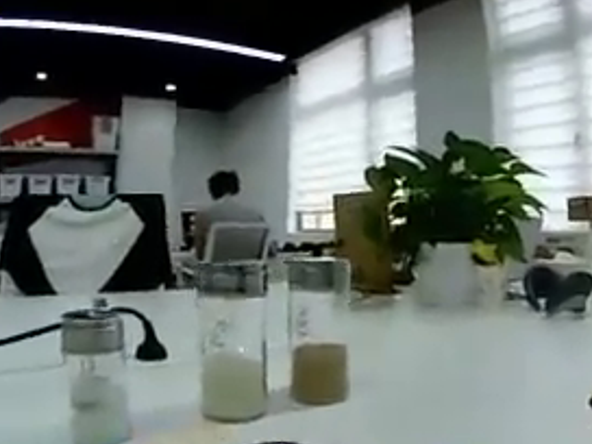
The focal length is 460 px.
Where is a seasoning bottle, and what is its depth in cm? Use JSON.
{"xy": [229, 286], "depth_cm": 33.1}
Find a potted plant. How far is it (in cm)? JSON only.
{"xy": [462, 196], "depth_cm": 84.8}
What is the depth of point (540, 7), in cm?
214.3
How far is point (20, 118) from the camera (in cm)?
436.4
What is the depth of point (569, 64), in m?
2.056
